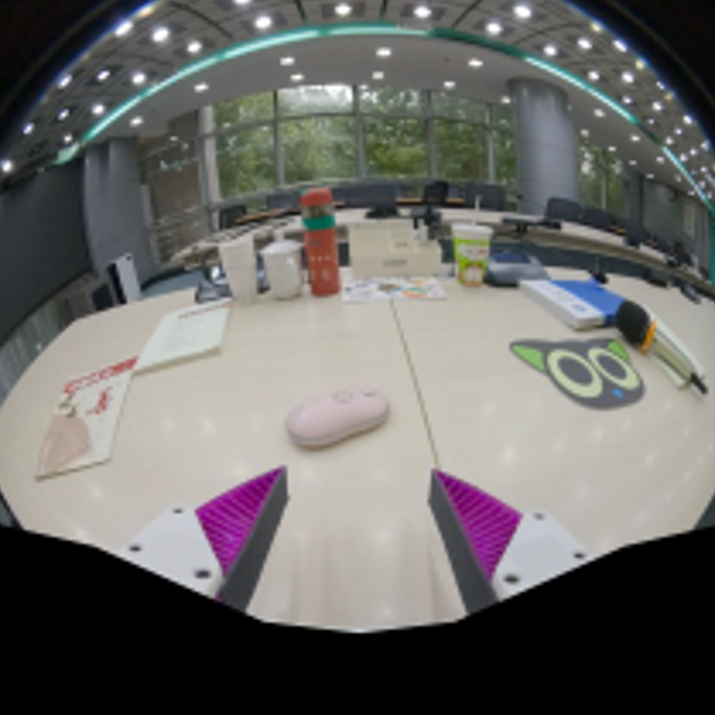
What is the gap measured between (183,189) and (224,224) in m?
1.27

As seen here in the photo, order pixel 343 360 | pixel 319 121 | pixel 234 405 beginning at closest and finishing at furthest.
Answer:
pixel 234 405
pixel 343 360
pixel 319 121

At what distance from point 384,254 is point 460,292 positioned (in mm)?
197

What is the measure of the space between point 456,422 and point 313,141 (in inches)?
216.21

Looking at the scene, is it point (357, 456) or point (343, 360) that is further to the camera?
point (343, 360)

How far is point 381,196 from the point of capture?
242.9 centimetres

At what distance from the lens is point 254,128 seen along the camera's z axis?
3.82 m

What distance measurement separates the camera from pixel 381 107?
12.623 ft

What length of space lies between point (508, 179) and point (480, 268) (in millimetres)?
5963

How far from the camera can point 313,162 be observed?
436.0 cm

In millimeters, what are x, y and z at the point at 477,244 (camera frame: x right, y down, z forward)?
(238, -226, 535)

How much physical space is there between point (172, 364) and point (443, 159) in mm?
5767

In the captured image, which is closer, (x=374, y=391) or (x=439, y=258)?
(x=374, y=391)

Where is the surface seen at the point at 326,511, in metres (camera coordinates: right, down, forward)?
(-0.025, 0.124, 0.219)

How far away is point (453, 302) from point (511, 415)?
1.015 feet

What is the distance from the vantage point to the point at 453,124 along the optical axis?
4.05 meters

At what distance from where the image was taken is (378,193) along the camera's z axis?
7.986ft

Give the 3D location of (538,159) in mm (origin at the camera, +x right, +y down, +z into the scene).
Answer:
(2473, -2736, 2798)

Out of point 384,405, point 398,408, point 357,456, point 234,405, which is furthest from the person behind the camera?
point 234,405

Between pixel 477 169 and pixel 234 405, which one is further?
pixel 477 169

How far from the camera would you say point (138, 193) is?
3.57 metres

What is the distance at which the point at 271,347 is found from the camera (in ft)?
1.48

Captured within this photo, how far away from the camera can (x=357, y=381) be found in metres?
0.36
